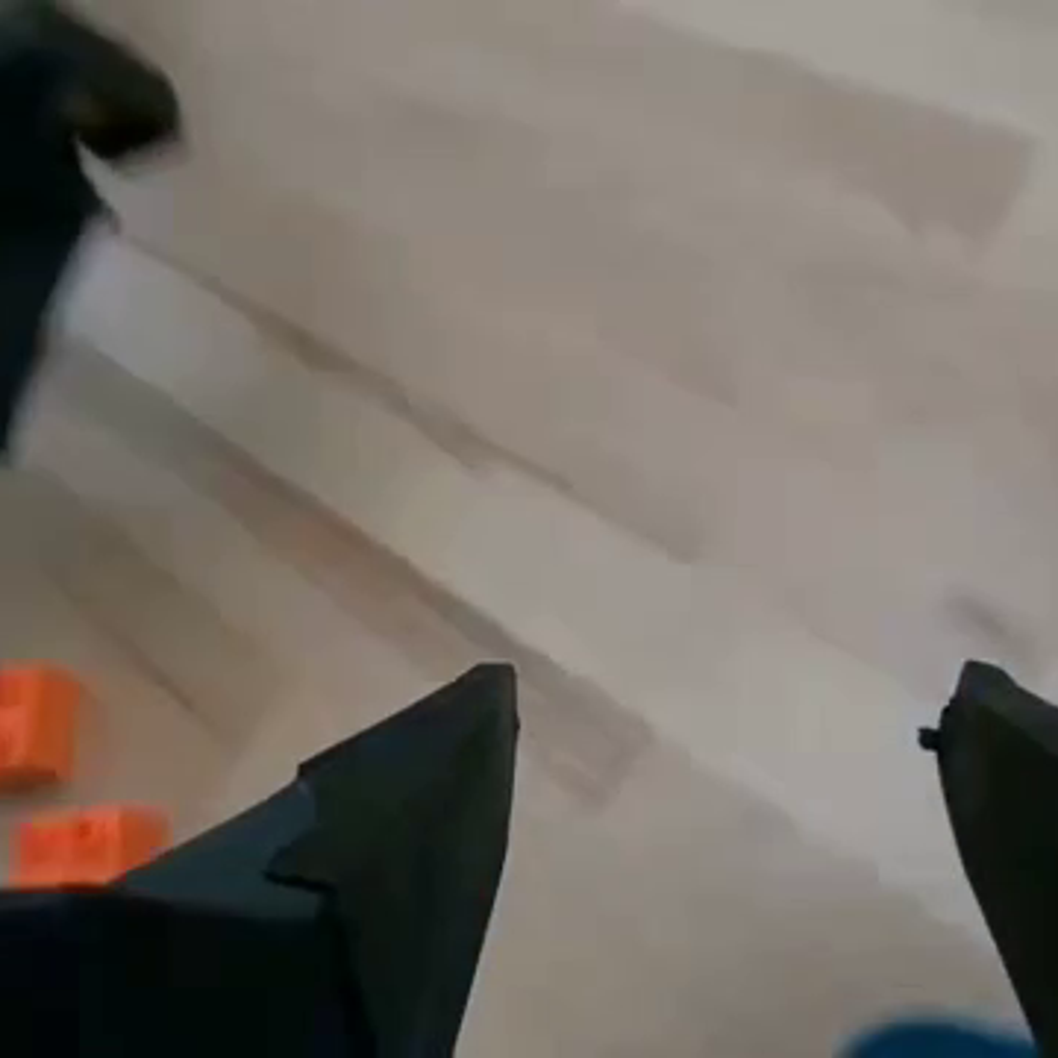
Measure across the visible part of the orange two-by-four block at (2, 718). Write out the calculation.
Actual span: about 3.5 cm
Endpoints: (2, 668), (2, 789)
Apparent span = 789 - 668 = 121 px
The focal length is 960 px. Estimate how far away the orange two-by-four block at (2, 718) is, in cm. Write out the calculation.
Depth = focal length * actual span / apparent span = 960 * 3.5 / 121 = 27.8 cm
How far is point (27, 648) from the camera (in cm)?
30.8
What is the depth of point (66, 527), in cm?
32.6
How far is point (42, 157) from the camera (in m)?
0.247
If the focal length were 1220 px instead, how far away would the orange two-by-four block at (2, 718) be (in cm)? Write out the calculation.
Depth = focal length * actual span / apparent span = 1220 * 3.5 / 121 = 35.3 cm
